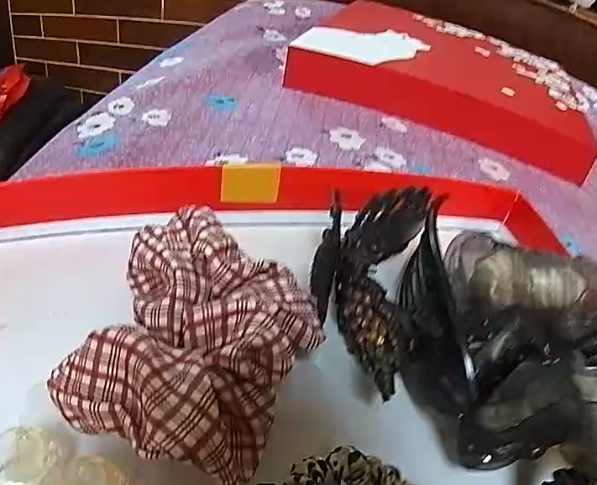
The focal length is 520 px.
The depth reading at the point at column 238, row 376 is 13.0 centimeters.
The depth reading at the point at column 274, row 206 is 22.9 centimeters.
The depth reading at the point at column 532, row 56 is 49.4 centimeters.
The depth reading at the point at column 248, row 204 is 22.5 centimeters.
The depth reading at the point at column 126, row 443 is 13.9 centimeters.
